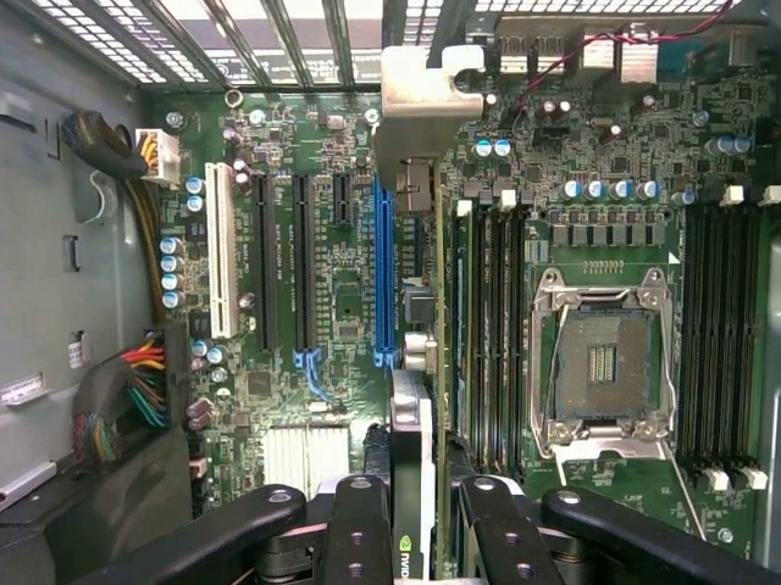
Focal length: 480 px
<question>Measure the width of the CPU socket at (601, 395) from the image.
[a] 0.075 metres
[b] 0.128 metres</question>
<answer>a</answer>
